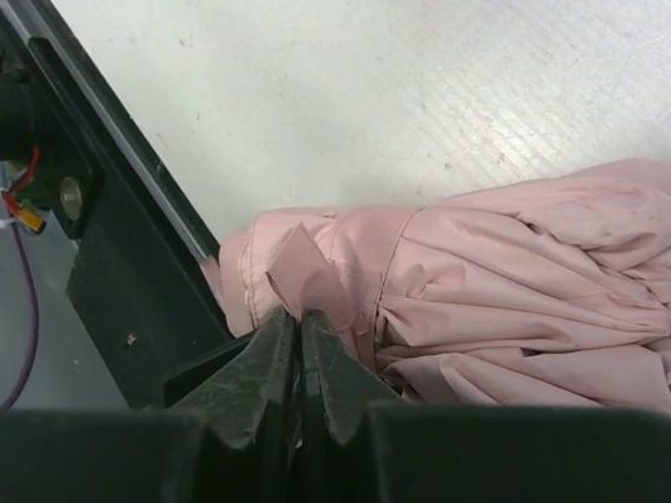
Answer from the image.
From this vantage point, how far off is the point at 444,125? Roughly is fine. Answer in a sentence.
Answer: The picture puts the point at 444,125 at a depth of 8 inches.
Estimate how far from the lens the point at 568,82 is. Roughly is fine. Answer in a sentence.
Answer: The point at 568,82 appears at a camera distance of 7 inches.
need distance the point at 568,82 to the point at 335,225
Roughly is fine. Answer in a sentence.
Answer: Taking depth into account, the point at 568,82 and the point at 335,225 are 3 inches apart.
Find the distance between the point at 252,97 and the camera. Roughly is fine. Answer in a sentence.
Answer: The distance from the camera to the point at 252,97 is 10 inches.
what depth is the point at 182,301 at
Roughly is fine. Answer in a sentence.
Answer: Measured from the camera, the point at 182,301 is 12 inches away.
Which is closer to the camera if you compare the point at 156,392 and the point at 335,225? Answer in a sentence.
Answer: In the comparison between the point at 156,392 and the point at 335,225, the closer to the camera is the point at 335,225.
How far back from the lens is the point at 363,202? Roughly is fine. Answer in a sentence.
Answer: From where the picture was taken, the point at 363,202 is about 9 inches away.
